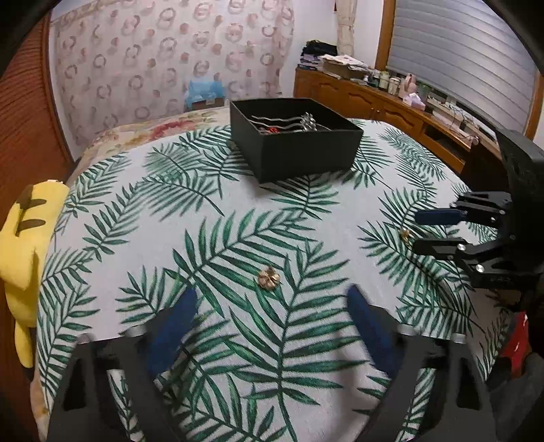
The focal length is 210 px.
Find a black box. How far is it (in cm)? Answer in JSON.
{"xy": [274, 157], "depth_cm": 19.3}
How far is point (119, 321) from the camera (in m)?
0.11
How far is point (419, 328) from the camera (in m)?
0.12
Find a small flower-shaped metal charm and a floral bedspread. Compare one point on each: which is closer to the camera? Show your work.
Small flower-shaped metal charm: pixel (267, 278), depth ≈ 14.5 cm
Floral bedspread: pixel (169, 212), depth ≈ 18.1 cm
Compare the depths: 14.5 < 18.1
Closer to the camera: small flower-shaped metal charm
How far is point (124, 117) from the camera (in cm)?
137.7
